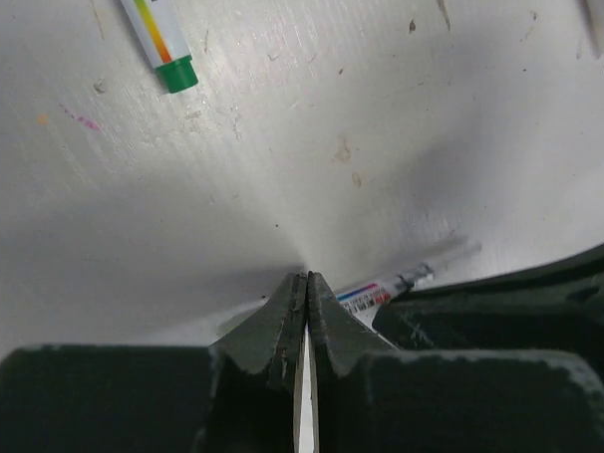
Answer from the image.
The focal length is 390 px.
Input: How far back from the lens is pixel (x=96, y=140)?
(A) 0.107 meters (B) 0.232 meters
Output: A
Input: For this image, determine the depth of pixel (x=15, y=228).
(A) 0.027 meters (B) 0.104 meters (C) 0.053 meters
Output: B
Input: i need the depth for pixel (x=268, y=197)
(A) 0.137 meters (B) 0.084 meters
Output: A
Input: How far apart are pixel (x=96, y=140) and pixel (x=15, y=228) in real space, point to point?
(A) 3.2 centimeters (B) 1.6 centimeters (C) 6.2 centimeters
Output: A
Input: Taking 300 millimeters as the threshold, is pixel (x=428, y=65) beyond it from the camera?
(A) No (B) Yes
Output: A
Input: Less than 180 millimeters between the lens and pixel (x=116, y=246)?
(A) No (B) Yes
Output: B
